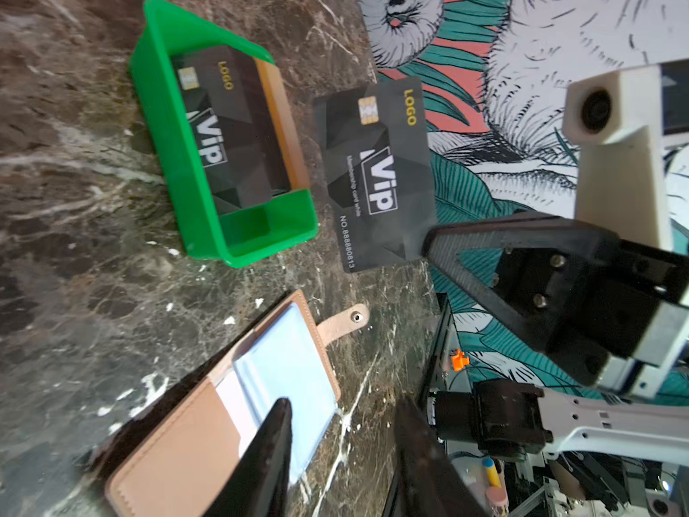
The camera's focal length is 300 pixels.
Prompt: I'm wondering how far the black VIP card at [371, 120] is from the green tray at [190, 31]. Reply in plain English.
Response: Estimated: 11.5 centimeters.

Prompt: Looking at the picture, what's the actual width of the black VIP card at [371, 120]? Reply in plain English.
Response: It measures about 5.3 centimeters.

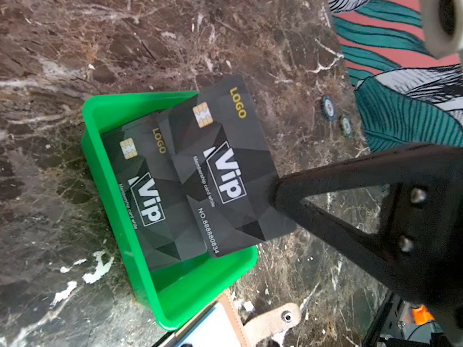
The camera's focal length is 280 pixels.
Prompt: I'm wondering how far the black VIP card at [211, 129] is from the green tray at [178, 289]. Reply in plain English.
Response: Estimated: 11.1 centimeters.

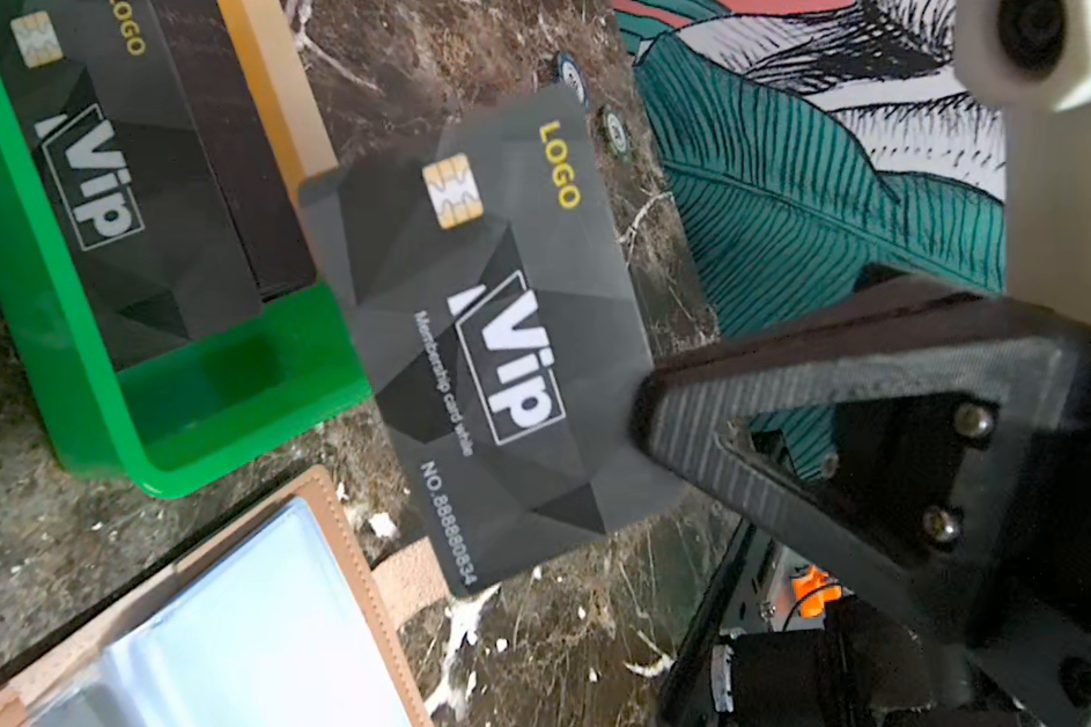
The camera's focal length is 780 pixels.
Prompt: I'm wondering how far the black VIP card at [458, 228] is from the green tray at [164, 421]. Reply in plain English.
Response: Estimated: 11.9 centimeters.

